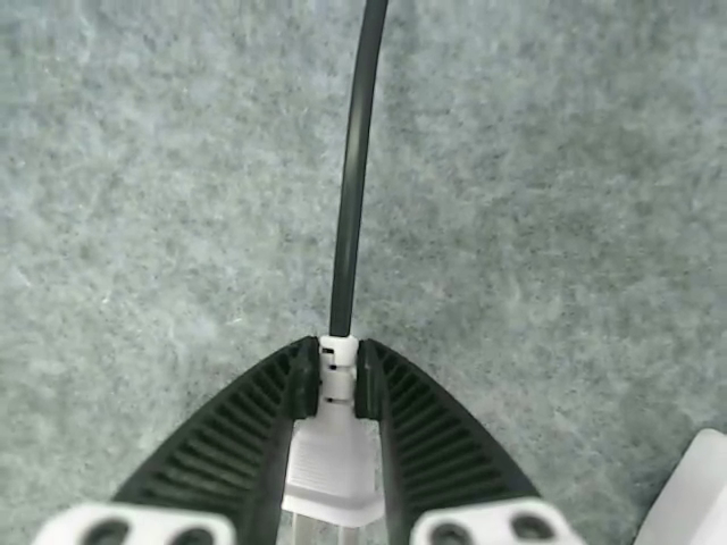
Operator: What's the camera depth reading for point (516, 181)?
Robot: 0.140m
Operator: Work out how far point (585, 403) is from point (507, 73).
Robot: 0.095m
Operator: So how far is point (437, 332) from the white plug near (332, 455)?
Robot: 0.045m
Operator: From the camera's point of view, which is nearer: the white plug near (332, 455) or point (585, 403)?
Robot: the white plug near (332, 455)
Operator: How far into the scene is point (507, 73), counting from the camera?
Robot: 0.137m
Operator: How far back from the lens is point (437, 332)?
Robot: 0.145m
